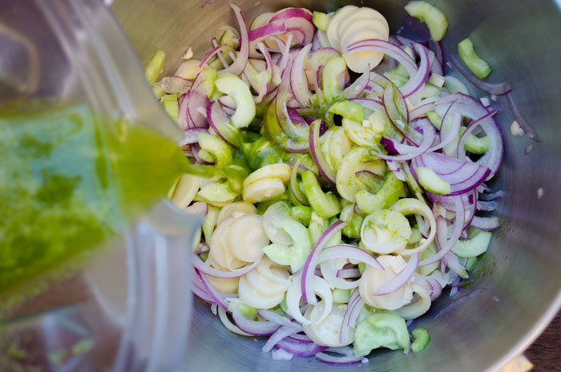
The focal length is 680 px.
How far away does point (308, 188) sit from the point where this was shot (cm)? Round it. Answer in JSON. -> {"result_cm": 42}
Along the viewing direction, how far away is the sliced celery near (319, 196) (cm)? Round it. Answer in JSON. -> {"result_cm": 42}
From where this photo was taken, how far away is the green celery piece near (380, 195) (cm)? Round it. Answer in JSON. -> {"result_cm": 41}
The sliced celery near (319, 196) to the green celery piece near (380, 195), how far (cm)? Round it. Answer in JSON. -> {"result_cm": 4}
how far away is the sliced red onion near (486, 126) from the camera in this shot
Give it in cm. Round it. Answer in JSON. -> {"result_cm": 43}
